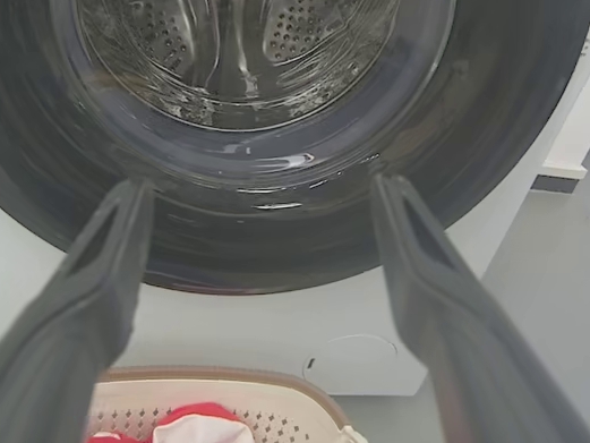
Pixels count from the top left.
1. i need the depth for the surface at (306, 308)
Approx. 60.3 centimetres.
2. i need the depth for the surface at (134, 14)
Approx. 42.8 centimetres.
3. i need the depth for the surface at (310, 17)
Approx. 45.6 centimetres.
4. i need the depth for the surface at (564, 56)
Approx. 41.6 centimetres.
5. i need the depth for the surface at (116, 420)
Approx. 54.6 centimetres.
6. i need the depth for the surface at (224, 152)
Approx. 50.4 centimetres.
